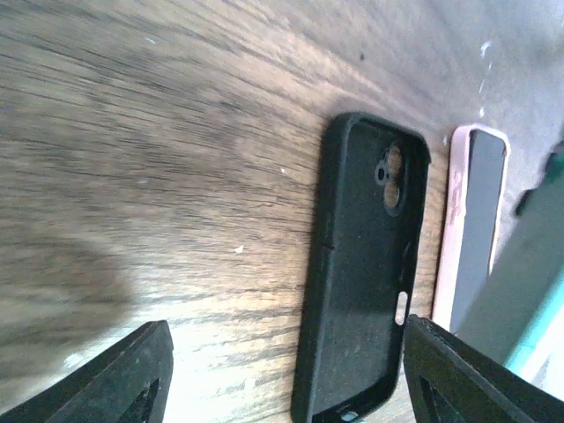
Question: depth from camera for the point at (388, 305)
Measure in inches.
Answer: 7.7 in

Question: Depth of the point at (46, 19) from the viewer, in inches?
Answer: 3.2 in

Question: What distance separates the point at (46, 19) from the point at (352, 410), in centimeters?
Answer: 20.3 cm

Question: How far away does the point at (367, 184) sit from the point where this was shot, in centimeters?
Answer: 16.7 cm

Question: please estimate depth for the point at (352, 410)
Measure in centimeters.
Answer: 18.1 cm

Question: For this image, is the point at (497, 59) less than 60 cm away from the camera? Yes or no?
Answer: Yes

